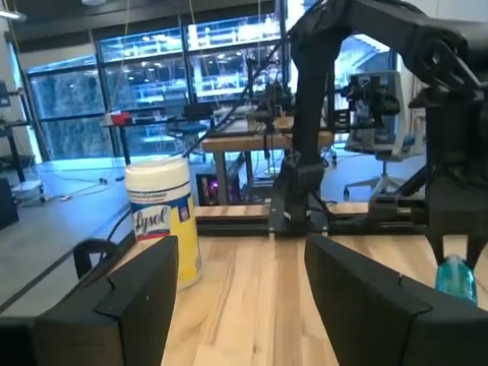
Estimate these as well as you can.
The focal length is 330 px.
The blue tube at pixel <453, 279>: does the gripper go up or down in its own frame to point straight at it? down
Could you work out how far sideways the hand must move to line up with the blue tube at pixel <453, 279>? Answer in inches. 10.1 to the right
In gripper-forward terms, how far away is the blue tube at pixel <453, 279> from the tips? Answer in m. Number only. 0.211
